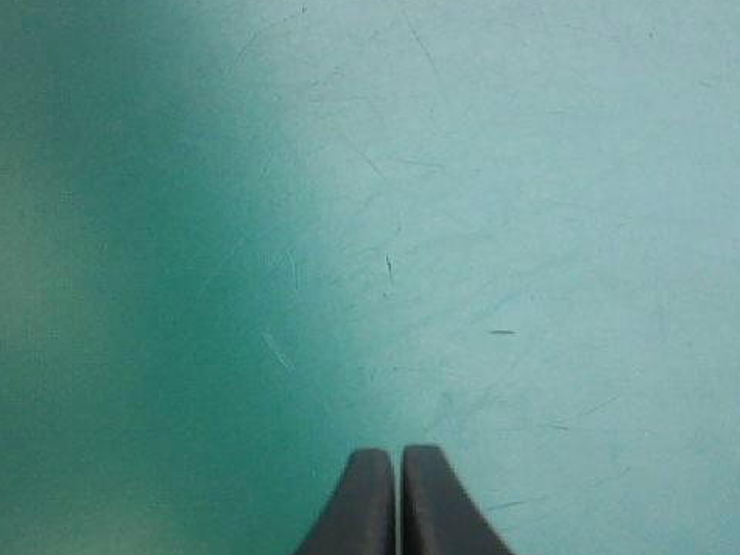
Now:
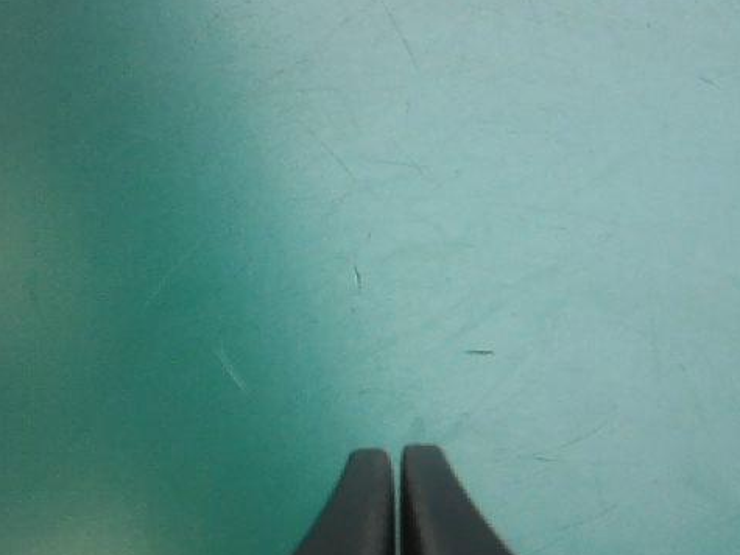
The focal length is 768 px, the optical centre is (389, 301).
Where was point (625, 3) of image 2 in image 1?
[630, 16]
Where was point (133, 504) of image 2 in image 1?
[188, 472]
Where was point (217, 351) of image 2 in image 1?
[262, 334]
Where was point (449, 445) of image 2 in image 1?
[475, 416]
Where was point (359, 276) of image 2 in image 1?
[389, 266]
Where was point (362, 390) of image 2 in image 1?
[394, 368]
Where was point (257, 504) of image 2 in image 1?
[301, 471]
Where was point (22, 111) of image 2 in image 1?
[82, 122]
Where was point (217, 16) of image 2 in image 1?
[257, 35]
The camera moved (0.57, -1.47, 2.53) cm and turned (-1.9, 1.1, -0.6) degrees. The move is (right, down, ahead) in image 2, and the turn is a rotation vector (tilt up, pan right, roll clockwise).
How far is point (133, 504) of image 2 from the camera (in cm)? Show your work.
In image 1: (188, 472)
Lens distortion: small
Without the rotation = (188, 472) rotated by (1.9, -1.1, 0.6) degrees = (172, 444)
Disparity in y = 444 - 504 = -60 px
Pixels from centre = 444 - 301 = 143 px
Depth = (focal length × move down - pixels from centre × move ahead) / disparity = (768 × (-1.47) - 143 × 2.53) / (-60) = (-1128.96 - 361.79) / (-60) = -1490.75 / (-60) = 24.8 cm
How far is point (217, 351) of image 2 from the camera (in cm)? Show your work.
In image 1: (262, 334)
Lens distortion: small
Without the rotation = (262, 334) rotated by (1.9, -1.1, 0.6) degrees = (247, 307)
Disparity in y = 307 - 351 = -44 px
Pixels from centre = 307 - 301 = 6 px
Depth = (focal length × move down - pixels from centre × move ahead) / disparity = (768 × (-1.47) - 6 × 2.53) / (-44) = (-1128.96 - 15.18) / (-44) = -1144.14 / (-44) = 26.0 cm
